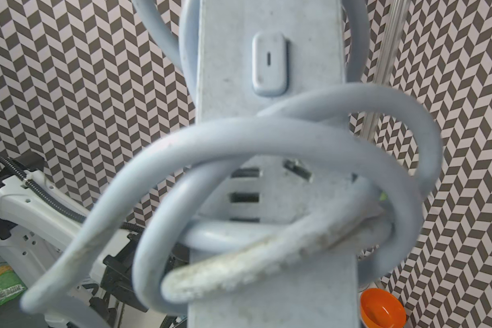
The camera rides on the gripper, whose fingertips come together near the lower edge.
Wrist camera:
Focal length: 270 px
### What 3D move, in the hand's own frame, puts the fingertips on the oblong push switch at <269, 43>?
right 0.1 centimetres, then up 8.3 centimetres, then forward 2.4 centimetres

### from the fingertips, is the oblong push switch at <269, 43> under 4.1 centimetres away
no

